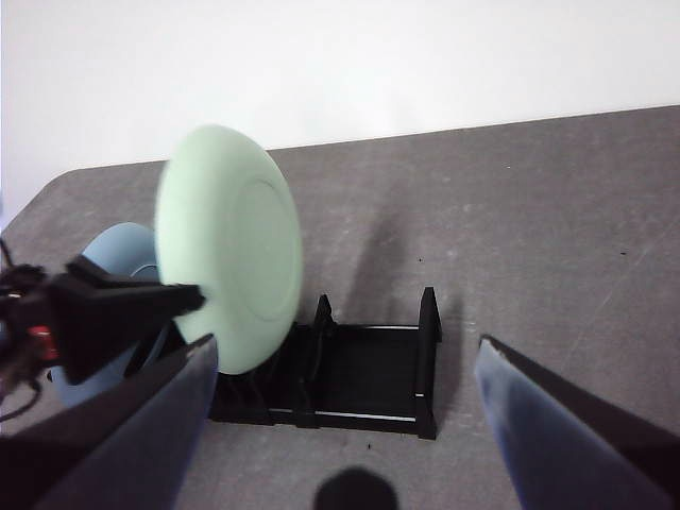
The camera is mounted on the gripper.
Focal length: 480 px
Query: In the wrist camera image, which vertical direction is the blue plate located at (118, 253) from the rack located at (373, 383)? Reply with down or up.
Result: Up
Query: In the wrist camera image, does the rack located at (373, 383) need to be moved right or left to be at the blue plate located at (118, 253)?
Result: Left
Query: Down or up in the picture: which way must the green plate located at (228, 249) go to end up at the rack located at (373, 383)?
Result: Down
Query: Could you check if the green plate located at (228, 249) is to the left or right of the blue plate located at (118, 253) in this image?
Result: Right
